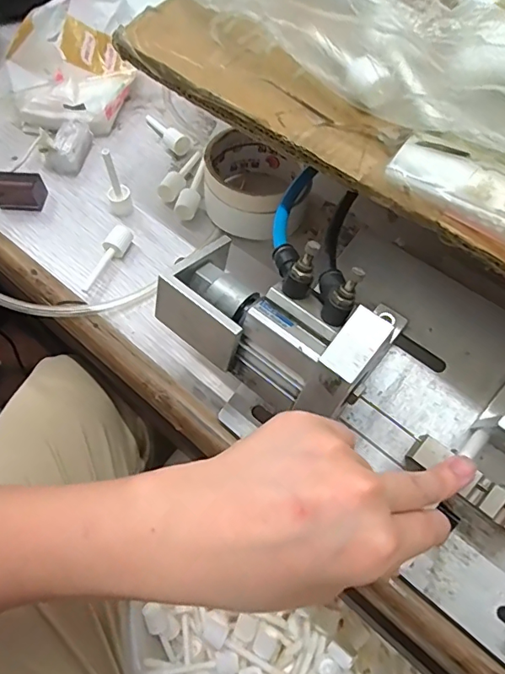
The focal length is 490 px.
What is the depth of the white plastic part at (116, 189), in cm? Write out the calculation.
Endpoints: (105, 149), (123, 217)
Real size ~ 5.8 cm
Size in pixels = sqrt((123 - 105)**2 + (217 - 149)**2) = 70 px
Distance from the camera = focal length * real size / size in pixels = 490 * 5.8 / 70 = 40.6 cm
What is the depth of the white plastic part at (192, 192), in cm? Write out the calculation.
Endpoints: (204, 160), (177, 217)
Real size ~ 5.5 cm
Size in pixels = sqrt((204 - 177)**2 + (217 - 160)**2) = 63 px
Distance from the camera = focal length * real size / size in pixels = 490 * 5.5 / 63 = 42.8 cm
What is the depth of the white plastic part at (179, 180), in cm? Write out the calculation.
Endpoints: (198, 150), (162, 201)
Real size ~ 5.6 cm
Size in pixels = sqrt((198 - 162)**2 + (201 - 150)**2) = 62 px
Distance from the camera = focal length * real size / size in pixels = 490 * 5.6 / 62 = 44.3 cm
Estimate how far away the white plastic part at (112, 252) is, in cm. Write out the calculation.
Endpoints: (127, 227), (85, 293)
Real size ~ 6.4 cm
Size in pixels = sqrt((127 - 85)**2 + (293 - 227)**2) = 78 px
Distance from the camera = focal length * real size / size in pixels = 490 * 6.4 / 78 = 40.2 cm
